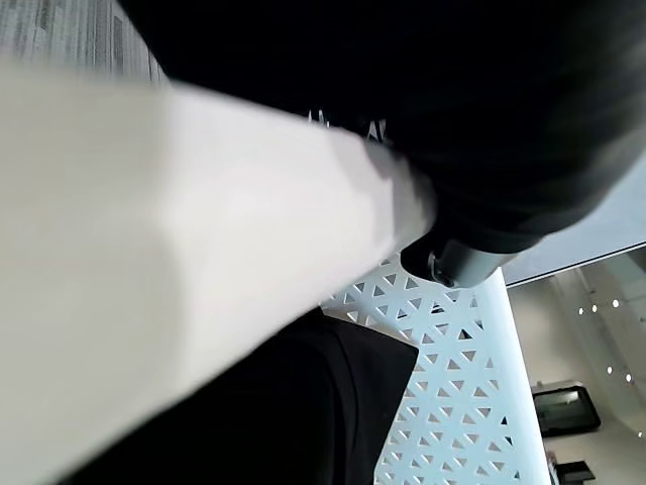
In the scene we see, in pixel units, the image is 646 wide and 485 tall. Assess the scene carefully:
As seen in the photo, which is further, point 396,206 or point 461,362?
point 461,362

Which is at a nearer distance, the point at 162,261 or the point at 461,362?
the point at 162,261

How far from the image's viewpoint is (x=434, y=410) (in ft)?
0.591

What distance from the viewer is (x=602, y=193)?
76 millimetres

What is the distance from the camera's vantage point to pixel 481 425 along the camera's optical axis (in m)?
0.173

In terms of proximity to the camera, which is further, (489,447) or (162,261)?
(489,447)

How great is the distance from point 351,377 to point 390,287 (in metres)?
0.062

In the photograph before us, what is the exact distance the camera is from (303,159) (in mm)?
60

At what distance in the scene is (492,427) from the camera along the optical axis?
173 mm

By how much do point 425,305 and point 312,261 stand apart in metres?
0.116

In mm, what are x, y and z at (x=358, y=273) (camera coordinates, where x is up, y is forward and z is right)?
(-3, 80, 7)

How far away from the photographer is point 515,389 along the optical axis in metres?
0.167

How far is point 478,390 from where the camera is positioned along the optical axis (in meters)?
0.172

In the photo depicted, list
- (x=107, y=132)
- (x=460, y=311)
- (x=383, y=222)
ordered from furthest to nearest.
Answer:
(x=460, y=311) → (x=383, y=222) → (x=107, y=132)

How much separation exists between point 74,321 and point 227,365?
3.0 cm

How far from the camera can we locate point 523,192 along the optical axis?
7.5 cm

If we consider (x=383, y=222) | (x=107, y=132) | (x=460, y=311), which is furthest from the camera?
(x=460, y=311)

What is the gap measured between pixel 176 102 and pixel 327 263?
40mm

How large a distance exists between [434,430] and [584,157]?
0.166m

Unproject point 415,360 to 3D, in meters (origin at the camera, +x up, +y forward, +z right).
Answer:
(-0.052, 0.166, 0.045)

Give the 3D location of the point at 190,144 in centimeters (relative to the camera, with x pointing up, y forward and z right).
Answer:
(1.9, 5.1, -2.3)

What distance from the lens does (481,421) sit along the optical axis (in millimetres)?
173
